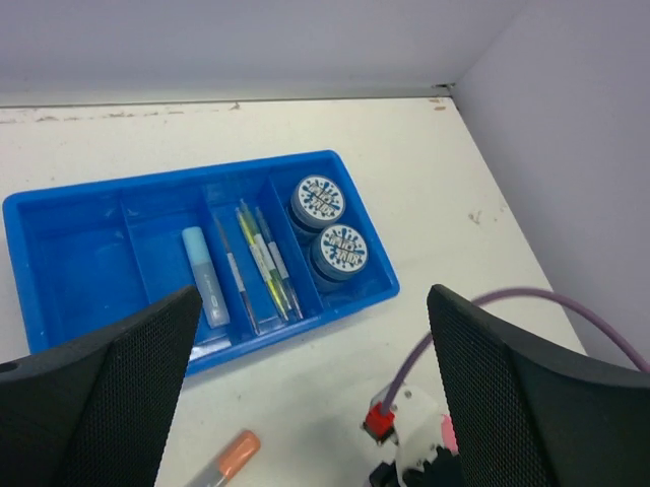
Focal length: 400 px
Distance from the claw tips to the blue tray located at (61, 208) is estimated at 33.5 cm.
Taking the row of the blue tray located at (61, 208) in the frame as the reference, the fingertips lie below it.
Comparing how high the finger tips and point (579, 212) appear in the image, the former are lower.
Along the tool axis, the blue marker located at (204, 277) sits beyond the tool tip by 18.6 cm.
